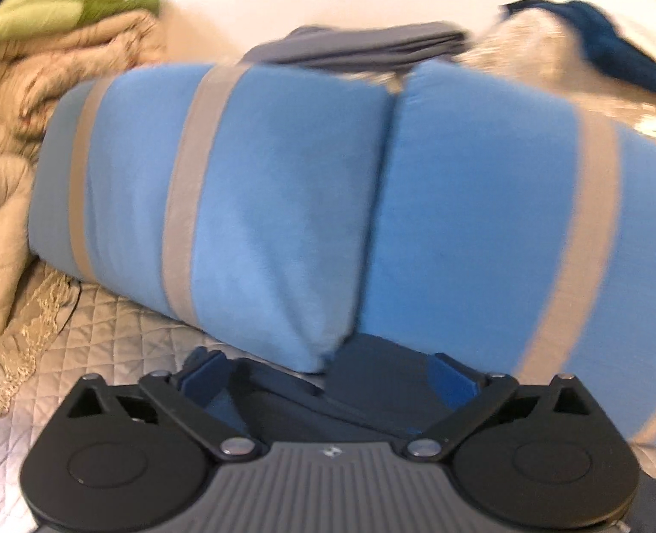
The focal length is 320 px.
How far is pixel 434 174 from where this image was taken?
240mm

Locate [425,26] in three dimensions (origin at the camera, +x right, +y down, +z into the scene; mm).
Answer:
(130, -322, 322)

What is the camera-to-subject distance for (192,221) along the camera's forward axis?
11.59 inches

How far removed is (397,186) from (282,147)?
0.107 meters

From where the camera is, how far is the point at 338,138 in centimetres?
27.2

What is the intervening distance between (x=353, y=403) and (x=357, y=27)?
1.878 ft

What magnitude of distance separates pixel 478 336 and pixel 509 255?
0.074 metres

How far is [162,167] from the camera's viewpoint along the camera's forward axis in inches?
11.36

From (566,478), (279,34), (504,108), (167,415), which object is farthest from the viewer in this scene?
(279,34)

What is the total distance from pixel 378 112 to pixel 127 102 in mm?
288

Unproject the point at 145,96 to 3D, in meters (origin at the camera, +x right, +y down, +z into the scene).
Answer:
(-0.207, -0.195, 0.282)

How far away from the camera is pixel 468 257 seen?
237 mm

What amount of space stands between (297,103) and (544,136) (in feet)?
0.719

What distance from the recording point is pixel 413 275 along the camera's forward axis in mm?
263

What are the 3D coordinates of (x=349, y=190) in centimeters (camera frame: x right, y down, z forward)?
(1.9, -6.8, 28.0)

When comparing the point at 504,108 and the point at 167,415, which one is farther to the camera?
the point at 504,108

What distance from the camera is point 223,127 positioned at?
0.273m

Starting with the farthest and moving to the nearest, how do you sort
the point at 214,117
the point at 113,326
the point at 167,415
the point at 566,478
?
1. the point at 113,326
2. the point at 214,117
3. the point at 167,415
4. the point at 566,478

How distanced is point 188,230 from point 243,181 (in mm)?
77

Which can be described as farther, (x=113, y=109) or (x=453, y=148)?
(x=113, y=109)

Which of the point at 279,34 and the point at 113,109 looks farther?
the point at 279,34

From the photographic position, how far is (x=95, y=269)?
35.9 centimetres

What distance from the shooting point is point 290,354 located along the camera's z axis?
0.310 m
